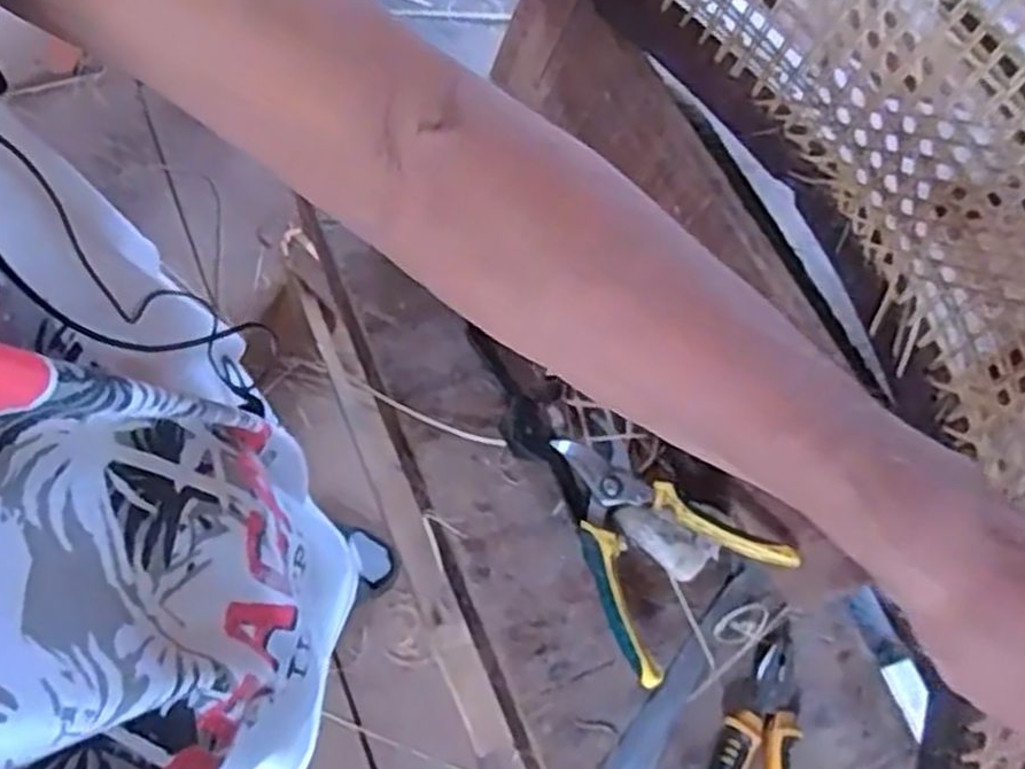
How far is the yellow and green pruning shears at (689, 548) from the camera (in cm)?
65.9
